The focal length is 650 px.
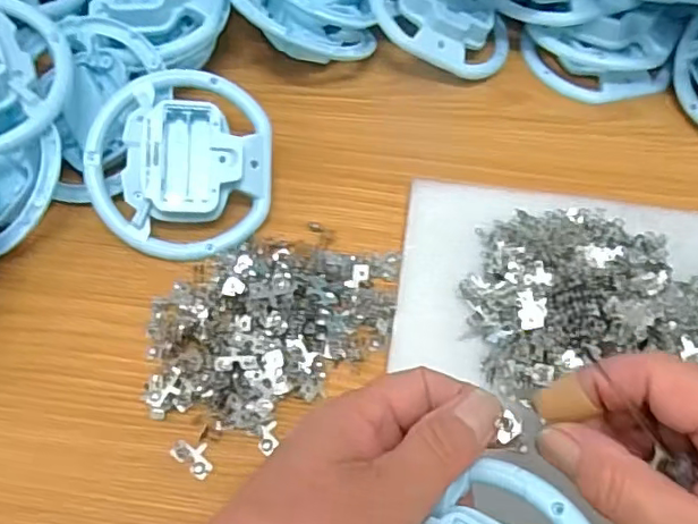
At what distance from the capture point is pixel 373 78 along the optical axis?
1.457 ft

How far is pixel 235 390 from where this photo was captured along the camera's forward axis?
0.313 meters

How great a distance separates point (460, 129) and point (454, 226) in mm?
87

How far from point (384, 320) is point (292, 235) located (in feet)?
0.237

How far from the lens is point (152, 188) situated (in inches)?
13.45

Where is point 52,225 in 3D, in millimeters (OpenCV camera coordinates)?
(-170, -21, 372)

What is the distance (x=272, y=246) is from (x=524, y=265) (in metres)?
0.134

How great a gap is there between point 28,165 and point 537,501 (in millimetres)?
304

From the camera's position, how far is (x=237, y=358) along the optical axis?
31.5cm

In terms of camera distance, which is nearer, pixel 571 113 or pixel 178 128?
pixel 178 128

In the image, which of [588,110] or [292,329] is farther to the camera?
[588,110]

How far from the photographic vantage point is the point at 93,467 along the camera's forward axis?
303 mm

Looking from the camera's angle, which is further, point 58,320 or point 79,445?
point 58,320

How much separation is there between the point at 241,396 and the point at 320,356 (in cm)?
4.4

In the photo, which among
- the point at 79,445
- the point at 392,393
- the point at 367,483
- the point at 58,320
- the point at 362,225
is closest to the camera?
the point at 367,483

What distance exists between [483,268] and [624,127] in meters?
0.159

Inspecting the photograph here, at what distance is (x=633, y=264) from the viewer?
34.1 centimetres

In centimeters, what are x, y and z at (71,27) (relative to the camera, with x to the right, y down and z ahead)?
(-16.1, -13.6, 37.9)

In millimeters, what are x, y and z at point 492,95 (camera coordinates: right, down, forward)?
(96, -111, 438)

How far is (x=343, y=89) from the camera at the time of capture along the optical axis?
0.437 m

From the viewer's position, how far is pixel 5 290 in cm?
34.9

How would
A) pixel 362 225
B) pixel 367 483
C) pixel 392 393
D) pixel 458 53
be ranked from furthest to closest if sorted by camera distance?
1. pixel 458 53
2. pixel 362 225
3. pixel 392 393
4. pixel 367 483

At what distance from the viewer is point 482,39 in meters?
0.439
